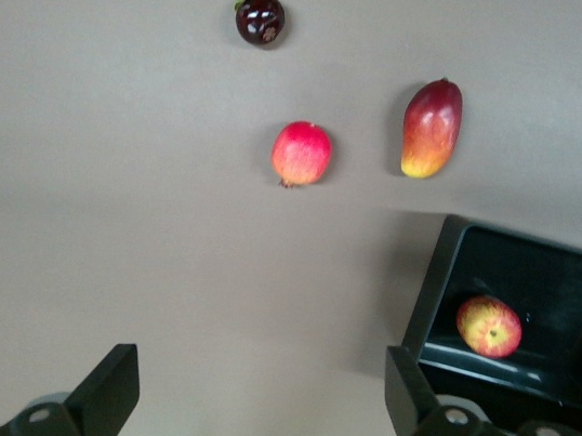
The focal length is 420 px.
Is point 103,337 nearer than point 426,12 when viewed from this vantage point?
No

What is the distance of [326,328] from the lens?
62.1 cm

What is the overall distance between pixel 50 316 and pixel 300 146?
19.30 inches

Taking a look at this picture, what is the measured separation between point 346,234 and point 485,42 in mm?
303

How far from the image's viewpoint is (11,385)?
0.696 meters

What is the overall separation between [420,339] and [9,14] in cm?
70.7

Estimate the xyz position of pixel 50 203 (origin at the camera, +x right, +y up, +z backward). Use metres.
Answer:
(-0.362, 0.021, -0.624)

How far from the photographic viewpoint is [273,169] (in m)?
0.580

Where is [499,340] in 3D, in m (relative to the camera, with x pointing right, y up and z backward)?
(0.262, -0.154, -0.530)

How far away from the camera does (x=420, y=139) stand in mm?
504

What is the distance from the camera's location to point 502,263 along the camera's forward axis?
0.576 metres

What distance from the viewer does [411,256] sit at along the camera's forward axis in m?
0.588

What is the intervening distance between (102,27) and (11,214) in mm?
315

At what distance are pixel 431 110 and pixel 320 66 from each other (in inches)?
6.12

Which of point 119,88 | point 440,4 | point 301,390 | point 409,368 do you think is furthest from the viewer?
point 301,390

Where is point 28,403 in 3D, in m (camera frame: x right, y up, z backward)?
(-0.440, -0.310, -0.700)

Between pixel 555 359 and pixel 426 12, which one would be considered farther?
pixel 555 359

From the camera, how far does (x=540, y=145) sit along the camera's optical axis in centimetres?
54.0

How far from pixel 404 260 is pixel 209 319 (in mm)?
301

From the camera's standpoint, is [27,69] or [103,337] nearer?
[27,69]

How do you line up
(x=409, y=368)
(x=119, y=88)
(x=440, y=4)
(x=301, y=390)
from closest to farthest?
1. (x=409, y=368)
2. (x=440, y=4)
3. (x=119, y=88)
4. (x=301, y=390)

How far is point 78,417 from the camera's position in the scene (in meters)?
0.113

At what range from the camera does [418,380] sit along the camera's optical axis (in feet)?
0.410
